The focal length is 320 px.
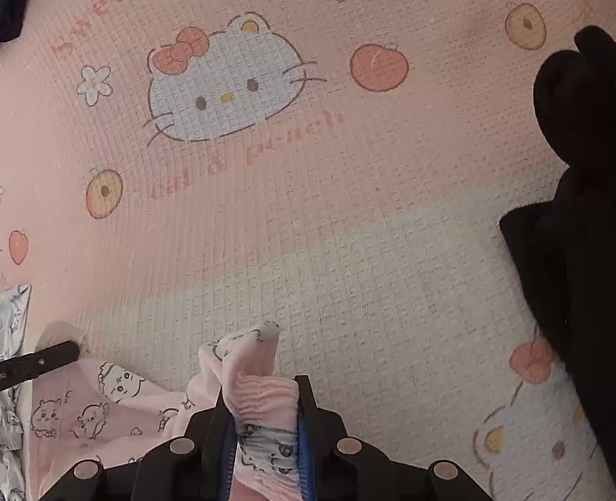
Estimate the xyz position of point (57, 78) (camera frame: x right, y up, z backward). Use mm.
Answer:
(-307, 243, -268)

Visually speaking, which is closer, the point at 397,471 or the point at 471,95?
the point at 397,471

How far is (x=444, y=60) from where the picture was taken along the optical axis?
0.912 feet

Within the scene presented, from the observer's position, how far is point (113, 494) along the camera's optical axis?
0.155 feet

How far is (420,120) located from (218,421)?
11.31 inches

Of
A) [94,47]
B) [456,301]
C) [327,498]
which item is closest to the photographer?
[327,498]

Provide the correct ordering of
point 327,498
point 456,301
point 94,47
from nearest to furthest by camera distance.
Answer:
1. point 327,498
2. point 456,301
3. point 94,47

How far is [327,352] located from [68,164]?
0.404 m

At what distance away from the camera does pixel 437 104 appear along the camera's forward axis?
269mm

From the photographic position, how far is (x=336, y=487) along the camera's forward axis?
61 mm

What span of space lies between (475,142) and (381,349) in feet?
0.640

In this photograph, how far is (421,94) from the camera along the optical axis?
28.0 cm

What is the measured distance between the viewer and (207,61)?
295 millimetres

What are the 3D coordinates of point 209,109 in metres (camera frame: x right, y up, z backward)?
(-0.104, 0.161, -0.317)

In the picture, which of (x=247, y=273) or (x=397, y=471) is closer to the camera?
(x=397, y=471)

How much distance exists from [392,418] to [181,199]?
0.276 meters

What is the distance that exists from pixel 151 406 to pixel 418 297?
198 millimetres

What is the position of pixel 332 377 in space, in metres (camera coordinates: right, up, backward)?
(0.016, -0.077, -0.182)

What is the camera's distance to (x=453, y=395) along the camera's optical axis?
15.7cm

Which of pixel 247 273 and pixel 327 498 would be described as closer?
pixel 327 498

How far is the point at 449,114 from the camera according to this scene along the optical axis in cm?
26.0

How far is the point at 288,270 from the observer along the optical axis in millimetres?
233

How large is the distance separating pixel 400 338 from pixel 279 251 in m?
0.114
